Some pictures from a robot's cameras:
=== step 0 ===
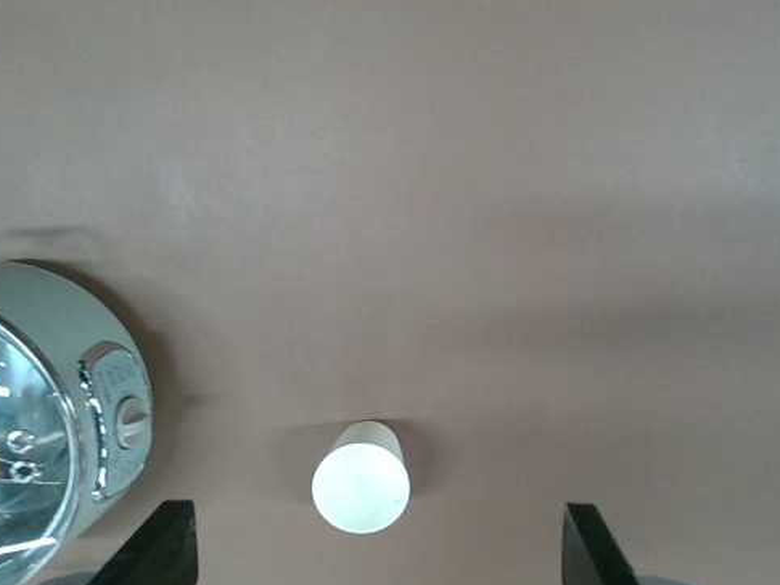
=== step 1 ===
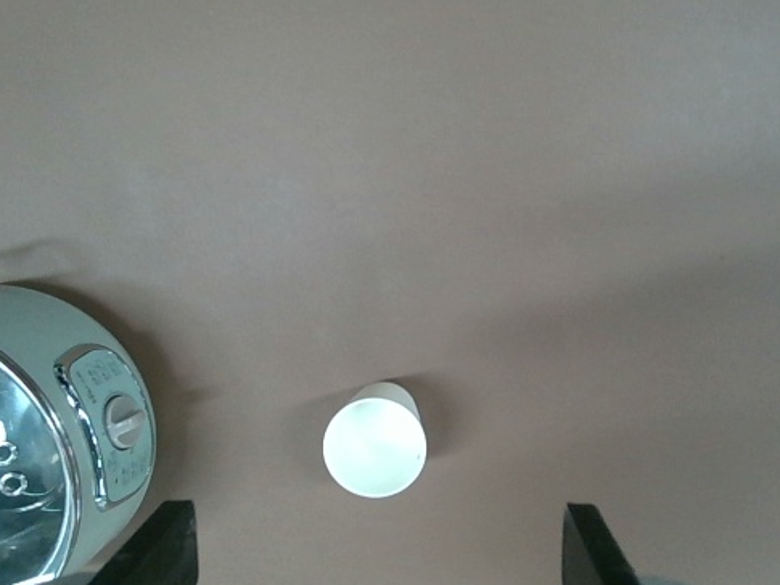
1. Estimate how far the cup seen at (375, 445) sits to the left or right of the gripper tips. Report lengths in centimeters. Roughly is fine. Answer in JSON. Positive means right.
{"right_cm": -2}
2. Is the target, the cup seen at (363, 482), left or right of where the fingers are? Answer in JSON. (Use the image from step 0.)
{"value": "left"}
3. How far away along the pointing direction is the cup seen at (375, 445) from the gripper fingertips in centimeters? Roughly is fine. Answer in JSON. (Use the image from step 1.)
{"value_cm": 29}
